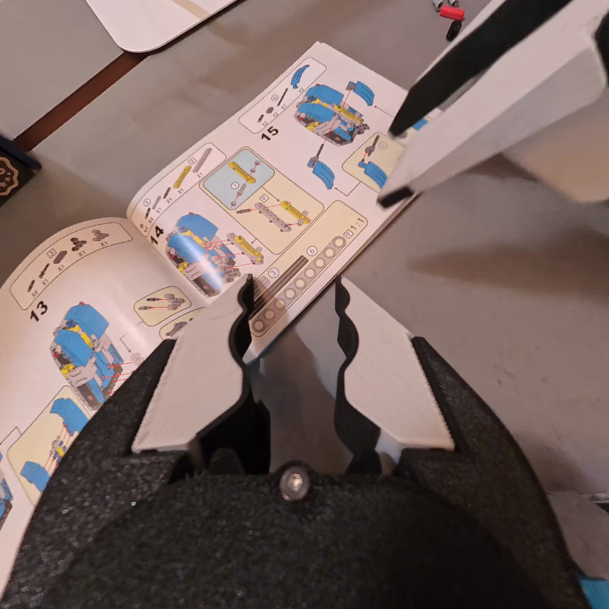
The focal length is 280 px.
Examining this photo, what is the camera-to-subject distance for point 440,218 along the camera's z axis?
16.0 cm

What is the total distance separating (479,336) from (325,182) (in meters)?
0.121

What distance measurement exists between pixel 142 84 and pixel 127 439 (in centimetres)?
25.9

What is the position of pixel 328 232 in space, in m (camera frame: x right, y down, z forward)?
(0.013, -0.041, 0.157)

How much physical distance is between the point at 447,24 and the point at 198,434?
287 millimetres

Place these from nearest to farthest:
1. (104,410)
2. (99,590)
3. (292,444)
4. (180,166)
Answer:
(99,590) → (104,410) → (292,444) → (180,166)

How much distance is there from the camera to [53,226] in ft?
0.600

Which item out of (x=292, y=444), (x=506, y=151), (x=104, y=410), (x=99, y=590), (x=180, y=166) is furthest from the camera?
(x=180, y=166)

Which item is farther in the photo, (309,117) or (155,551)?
(309,117)

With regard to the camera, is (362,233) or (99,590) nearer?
(99,590)

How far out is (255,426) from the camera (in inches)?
5.58

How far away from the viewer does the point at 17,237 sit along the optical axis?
183 millimetres

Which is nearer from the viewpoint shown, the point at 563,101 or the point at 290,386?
the point at 563,101

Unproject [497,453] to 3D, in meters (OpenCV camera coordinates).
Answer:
(0.042, 0.033, 0.061)

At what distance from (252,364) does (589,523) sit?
0.141 meters

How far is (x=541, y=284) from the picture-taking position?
146 mm

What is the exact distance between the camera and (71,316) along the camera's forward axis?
0.145m

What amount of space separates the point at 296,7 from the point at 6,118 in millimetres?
242

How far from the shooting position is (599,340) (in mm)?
137

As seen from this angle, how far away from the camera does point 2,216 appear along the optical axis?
188 mm

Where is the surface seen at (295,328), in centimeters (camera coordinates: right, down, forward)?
(-0.5, 1.4, 15.2)

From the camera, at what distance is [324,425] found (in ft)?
0.456

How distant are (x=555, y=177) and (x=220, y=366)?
12.2 centimetres
